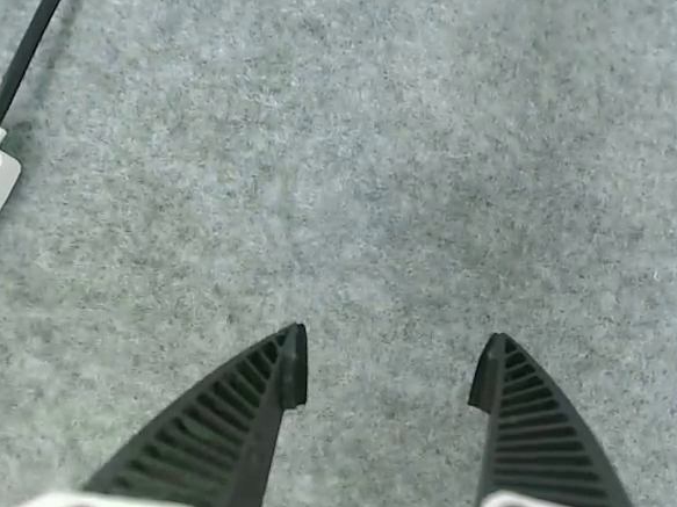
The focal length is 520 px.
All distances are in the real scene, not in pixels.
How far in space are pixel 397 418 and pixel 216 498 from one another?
14.9 cm

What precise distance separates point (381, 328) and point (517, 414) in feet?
0.40

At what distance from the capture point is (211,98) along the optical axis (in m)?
0.21

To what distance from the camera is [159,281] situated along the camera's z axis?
0.681 ft

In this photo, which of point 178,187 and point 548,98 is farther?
point 548,98

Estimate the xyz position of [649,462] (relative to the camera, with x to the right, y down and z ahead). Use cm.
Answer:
(13.8, 9.3, 23.1)

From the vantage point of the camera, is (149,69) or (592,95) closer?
(149,69)

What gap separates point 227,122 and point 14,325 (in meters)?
0.11

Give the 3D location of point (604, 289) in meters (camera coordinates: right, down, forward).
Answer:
(0.117, 0.016, 0.230)

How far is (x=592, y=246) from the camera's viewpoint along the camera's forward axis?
9.07 inches

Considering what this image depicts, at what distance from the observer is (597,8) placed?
0.769 feet

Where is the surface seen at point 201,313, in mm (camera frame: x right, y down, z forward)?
(-55, 24, 209)

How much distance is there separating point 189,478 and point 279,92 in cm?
16.8

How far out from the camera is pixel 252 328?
211 mm

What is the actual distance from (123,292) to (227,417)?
126 mm

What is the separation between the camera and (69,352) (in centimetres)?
20.2

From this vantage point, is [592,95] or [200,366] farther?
[592,95]

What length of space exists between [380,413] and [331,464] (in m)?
0.03

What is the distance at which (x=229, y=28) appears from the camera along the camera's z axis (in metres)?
0.21

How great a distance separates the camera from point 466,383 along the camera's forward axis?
0.22 m

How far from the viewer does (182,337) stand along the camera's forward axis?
0.21 m
